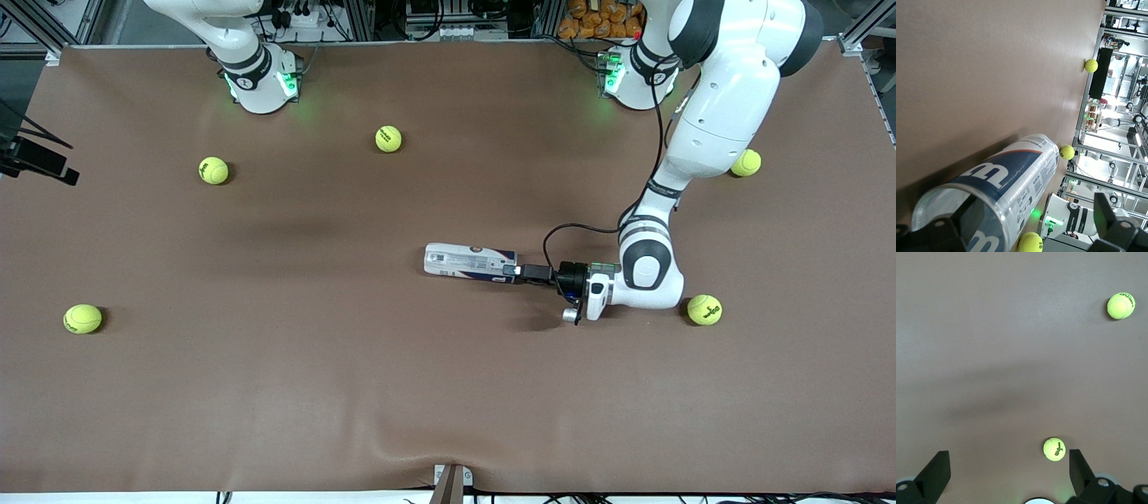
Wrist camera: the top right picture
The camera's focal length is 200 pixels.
Query: Give the horizontal offset in the image from the fingertips to the can at 1003,183. (in cm) No need to be exact.
Result: 3 centimeters to the left.
